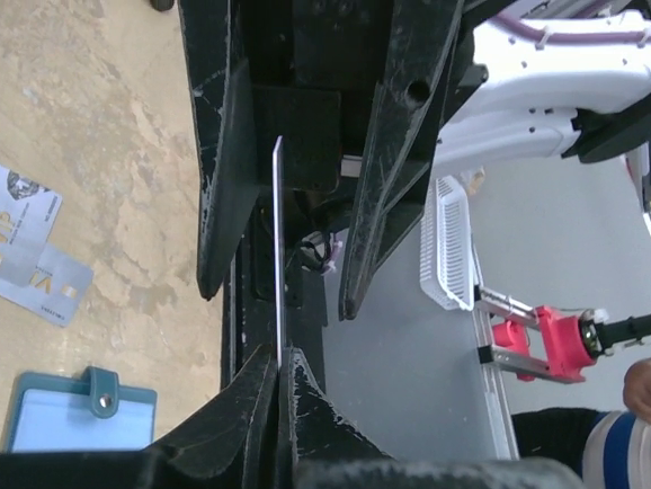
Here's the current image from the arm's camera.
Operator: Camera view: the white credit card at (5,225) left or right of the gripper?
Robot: left
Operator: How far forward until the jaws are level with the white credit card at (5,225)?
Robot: 185 mm
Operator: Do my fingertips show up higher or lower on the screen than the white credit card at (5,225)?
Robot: lower
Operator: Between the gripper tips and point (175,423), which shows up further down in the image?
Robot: point (175,423)
